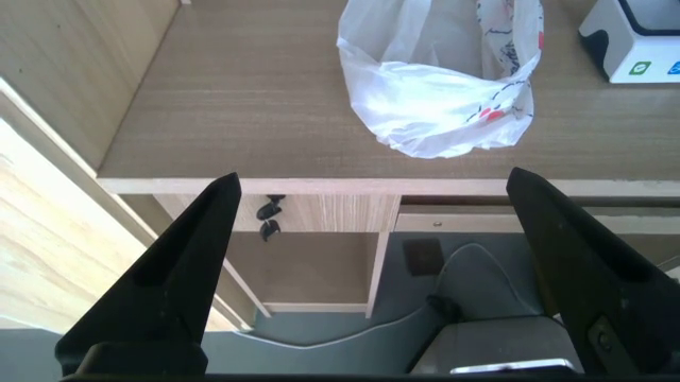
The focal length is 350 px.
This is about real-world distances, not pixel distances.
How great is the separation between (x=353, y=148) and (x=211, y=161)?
150 millimetres

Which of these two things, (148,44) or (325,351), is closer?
(148,44)

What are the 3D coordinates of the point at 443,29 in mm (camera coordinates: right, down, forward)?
(143, -232, 481)

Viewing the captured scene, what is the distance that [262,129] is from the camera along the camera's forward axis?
39.1 centimetres

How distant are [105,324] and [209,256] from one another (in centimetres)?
3.3

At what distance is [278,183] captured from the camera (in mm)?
359

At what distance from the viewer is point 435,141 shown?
34.3cm

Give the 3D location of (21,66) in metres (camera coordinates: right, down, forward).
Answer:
(-0.252, -0.105, 0.278)

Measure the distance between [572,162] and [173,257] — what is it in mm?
405

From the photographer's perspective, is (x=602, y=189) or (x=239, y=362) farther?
(x=239, y=362)

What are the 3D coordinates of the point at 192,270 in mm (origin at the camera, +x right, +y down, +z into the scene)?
(-38, 19, 90)

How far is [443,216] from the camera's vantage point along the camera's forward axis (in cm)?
45.3

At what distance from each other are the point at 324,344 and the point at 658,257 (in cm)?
73.3

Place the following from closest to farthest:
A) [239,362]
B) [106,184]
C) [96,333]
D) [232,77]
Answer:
[96,333], [106,184], [232,77], [239,362]

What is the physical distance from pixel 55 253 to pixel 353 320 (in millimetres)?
688

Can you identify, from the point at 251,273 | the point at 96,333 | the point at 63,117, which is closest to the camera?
the point at 96,333

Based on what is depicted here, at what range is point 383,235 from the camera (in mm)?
530

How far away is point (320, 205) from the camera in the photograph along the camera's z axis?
427 millimetres

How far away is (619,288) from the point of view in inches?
2.97

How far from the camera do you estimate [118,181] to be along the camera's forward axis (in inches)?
14.17

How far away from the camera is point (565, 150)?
37.8cm

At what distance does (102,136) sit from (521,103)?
17.40 inches

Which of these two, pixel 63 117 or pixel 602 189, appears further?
pixel 602 189
